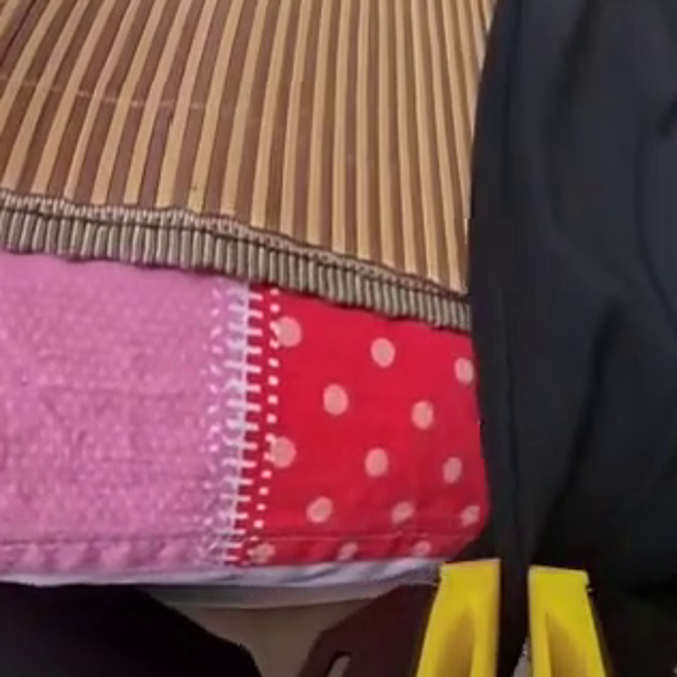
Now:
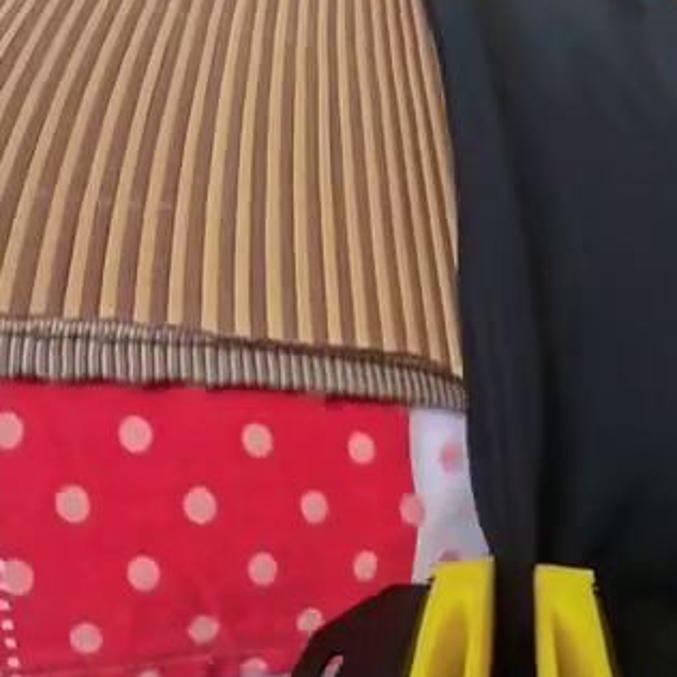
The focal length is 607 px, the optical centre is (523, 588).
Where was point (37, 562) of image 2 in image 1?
[300, 441]
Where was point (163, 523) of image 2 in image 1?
[397, 427]
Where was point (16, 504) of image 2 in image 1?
[289, 391]
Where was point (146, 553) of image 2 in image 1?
[381, 448]
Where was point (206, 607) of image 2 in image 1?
[410, 496]
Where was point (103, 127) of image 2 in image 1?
[338, 96]
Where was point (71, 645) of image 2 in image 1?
[307, 515]
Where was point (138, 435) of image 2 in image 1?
[386, 357]
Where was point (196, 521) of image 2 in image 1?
[419, 429]
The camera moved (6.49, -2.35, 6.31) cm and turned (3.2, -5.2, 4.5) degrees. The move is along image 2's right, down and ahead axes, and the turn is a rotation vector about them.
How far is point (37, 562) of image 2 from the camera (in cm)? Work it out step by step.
In image 1: (300, 441)
Lens distortion: too large to triangulate
Depth ≈ 12.2 cm
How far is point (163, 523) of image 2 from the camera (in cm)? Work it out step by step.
In image 1: (397, 427)
Lens distortion: too large to triangulate
Depth ≈ 14.1 cm
